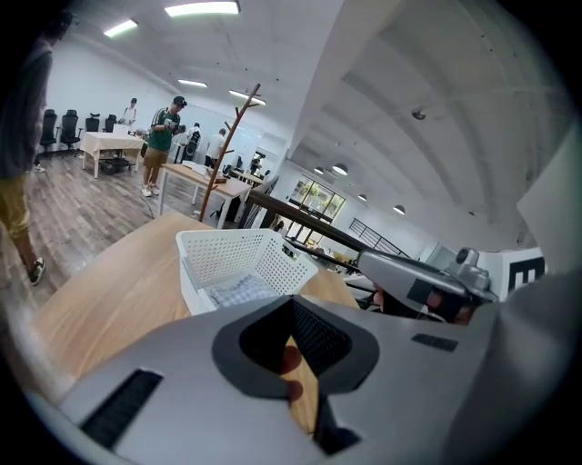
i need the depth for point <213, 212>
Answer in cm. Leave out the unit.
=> 239.0
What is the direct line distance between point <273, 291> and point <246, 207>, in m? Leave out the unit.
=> 0.555
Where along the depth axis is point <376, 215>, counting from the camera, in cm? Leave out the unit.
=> 633.1
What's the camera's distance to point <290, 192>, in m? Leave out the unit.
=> 5.993
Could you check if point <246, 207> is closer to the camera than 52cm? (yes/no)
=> No.
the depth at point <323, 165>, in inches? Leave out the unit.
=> 221.3
